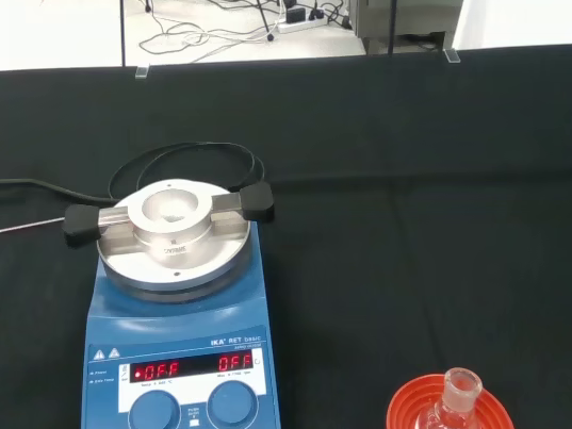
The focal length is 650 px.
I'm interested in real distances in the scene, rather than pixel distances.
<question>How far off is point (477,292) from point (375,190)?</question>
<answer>About 19.0 centimeters</answer>
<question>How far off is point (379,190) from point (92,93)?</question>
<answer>About 47.9 centimeters</answer>
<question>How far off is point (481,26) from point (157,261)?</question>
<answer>About 222.4 centimeters</answer>
